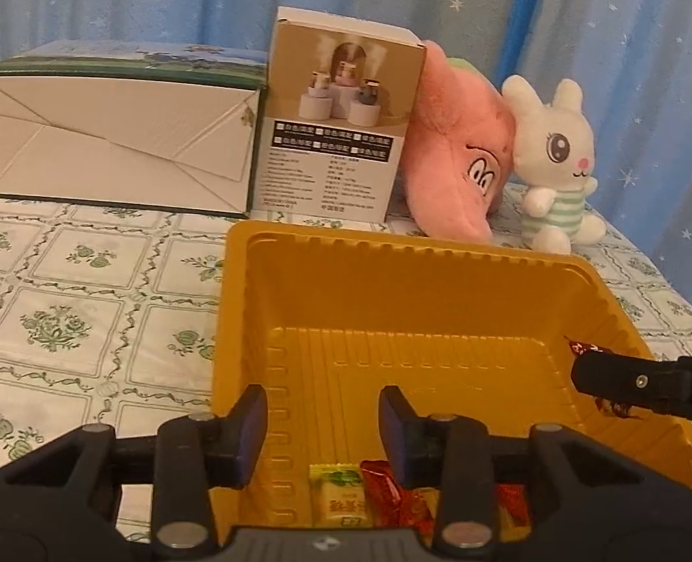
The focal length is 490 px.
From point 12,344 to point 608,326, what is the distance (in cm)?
40.4

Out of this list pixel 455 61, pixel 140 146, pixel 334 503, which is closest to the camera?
pixel 334 503

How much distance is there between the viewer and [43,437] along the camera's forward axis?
21.6 cm

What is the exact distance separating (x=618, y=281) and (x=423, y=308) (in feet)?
0.999

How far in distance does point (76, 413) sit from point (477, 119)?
0.431 meters

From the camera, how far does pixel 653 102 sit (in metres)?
0.650

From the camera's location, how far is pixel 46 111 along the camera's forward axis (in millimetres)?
349

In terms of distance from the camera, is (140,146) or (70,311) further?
(140,146)

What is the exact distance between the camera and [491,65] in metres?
0.598

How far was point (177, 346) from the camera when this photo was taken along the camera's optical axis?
29.3 centimetres

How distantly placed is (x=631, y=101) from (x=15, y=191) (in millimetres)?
855

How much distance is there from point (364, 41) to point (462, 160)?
15.3cm

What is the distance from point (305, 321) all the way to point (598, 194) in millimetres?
659

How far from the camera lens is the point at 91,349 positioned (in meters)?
0.273

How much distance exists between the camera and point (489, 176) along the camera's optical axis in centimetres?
47.9

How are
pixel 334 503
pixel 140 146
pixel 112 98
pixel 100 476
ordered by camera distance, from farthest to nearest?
1. pixel 140 146
2. pixel 112 98
3. pixel 334 503
4. pixel 100 476

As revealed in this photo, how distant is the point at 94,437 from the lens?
0.274 feet

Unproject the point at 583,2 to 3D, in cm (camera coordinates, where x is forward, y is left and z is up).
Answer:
(53.1, -33.1, 38.1)

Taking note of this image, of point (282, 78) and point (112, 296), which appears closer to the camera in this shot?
point (112, 296)

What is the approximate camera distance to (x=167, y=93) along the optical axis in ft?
1.195

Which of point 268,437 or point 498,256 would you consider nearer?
point 268,437

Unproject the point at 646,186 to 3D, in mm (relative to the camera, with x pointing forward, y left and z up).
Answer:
(731, -535, 165)

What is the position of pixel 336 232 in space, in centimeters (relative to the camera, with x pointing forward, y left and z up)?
(31.0, 0.6, 3.1)
